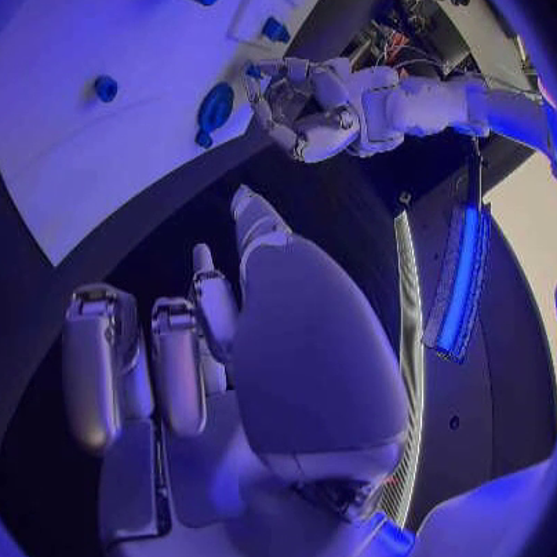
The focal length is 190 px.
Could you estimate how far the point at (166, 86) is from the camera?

0.116 m

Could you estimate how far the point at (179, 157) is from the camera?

0.223 m

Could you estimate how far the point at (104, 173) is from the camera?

0.114 m

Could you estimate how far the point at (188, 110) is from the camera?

0.169 m

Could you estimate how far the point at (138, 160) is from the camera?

0.150 m

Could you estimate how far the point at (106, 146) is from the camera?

0.100 m

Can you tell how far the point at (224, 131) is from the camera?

0.289 m

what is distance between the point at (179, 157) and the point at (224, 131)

0.109 m

